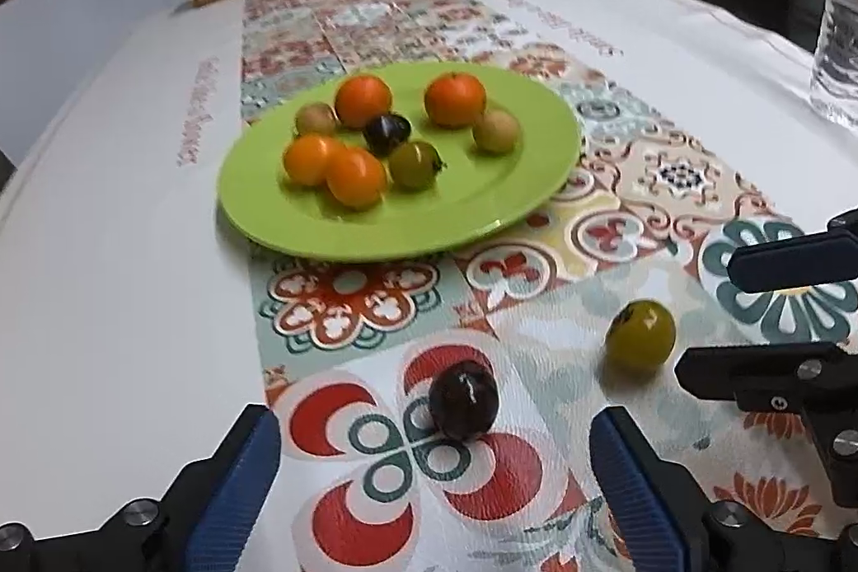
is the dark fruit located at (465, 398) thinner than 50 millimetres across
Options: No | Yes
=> Yes
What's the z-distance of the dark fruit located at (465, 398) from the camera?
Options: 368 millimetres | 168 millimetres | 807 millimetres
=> 168 millimetres
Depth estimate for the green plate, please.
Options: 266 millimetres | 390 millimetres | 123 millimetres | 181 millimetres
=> 266 millimetres
